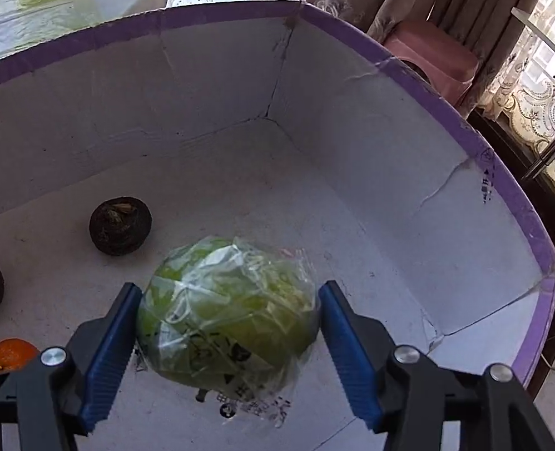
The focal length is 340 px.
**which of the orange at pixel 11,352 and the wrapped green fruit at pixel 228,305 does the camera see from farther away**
Of the pair the orange at pixel 11,352 and the wrapped green fruit at pixel 228,305, the one farther out is the orange.

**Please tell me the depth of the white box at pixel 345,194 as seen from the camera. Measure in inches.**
The camera sees the white box at pixel 345,194 at a depth of 10.3 inches.

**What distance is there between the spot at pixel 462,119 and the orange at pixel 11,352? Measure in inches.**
The real-world distance between the spot at pixel 462,119 and the orange at pixel 11,352 is approximately 10.9 inches.

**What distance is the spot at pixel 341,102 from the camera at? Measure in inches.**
The z-distance from the camera to the spot at pixel 341,102 is 8.9 inches.

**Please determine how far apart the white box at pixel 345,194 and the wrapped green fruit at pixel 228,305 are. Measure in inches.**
The 3D distance between the white box at pixel 345,194 and the wrapped green fruit at pixel 228,305 comes to 7.5 inches.

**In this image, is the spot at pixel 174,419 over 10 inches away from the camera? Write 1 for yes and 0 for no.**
0

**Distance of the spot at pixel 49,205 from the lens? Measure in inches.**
The distance from the camera to the spot at pixel 49,205 is 8.0 inches.

